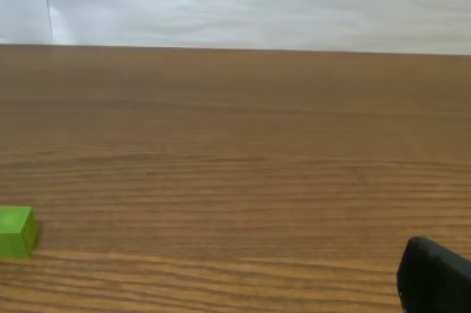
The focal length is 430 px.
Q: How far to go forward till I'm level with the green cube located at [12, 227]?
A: 15.4 centimetres along the approach axis.
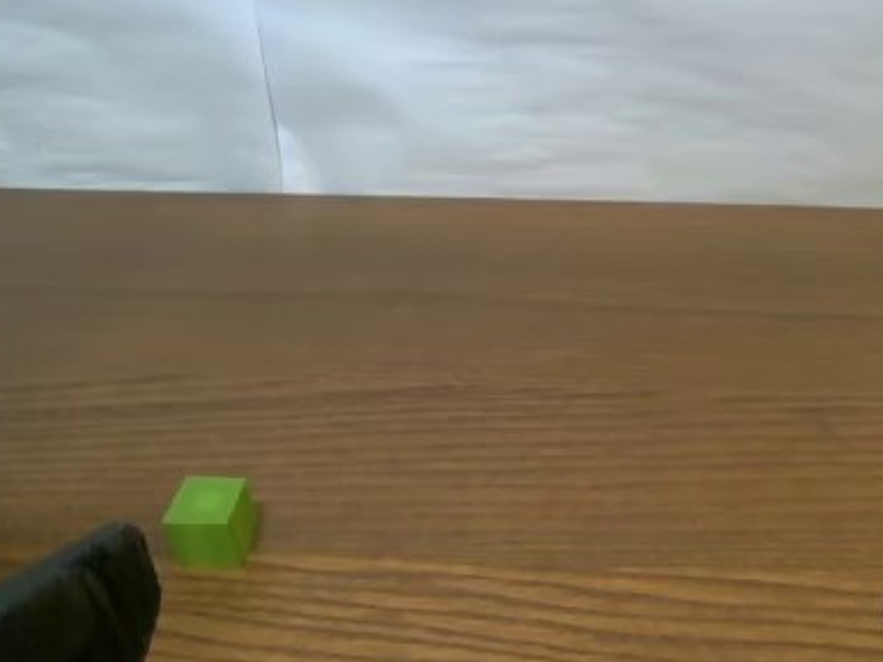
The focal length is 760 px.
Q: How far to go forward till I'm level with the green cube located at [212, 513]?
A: 15.4 centimetres along the approach axis.
